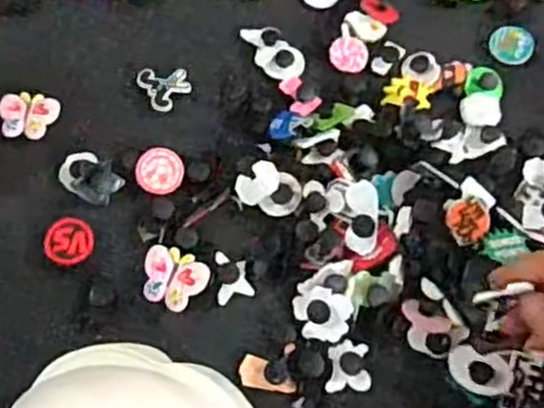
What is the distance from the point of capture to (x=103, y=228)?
0.385 meters

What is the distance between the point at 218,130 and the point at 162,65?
0.056 m

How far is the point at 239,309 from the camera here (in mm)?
377

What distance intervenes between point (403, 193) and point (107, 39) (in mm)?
199

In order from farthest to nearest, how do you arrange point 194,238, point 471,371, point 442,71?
point 442,71, point 194,238, point 471,371

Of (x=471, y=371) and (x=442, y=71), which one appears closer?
(x=471, y=371)

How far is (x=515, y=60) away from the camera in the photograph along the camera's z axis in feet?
1.519

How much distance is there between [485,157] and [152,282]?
0.203 meters

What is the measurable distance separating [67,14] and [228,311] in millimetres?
216

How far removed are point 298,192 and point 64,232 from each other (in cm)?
12.7

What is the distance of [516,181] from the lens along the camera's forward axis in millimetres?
423

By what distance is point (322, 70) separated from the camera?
445 millimetres

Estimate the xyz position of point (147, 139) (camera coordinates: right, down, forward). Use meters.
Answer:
(-0.072, -0.037, 0.411)

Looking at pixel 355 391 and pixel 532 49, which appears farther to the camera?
pixel 532 49

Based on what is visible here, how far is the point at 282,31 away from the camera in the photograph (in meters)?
0.456

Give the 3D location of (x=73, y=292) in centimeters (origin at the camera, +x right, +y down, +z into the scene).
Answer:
(-10.3, 4.6, 36.9)

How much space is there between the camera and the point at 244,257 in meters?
0.387

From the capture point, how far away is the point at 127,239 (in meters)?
0.384

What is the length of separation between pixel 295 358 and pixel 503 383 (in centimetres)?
9.6

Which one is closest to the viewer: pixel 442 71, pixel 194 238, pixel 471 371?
pixel 471 371

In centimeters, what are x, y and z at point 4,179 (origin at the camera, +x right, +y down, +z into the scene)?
(-14.8, -1.4, 38.9)

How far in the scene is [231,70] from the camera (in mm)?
439

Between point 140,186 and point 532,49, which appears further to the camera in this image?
point 532,49
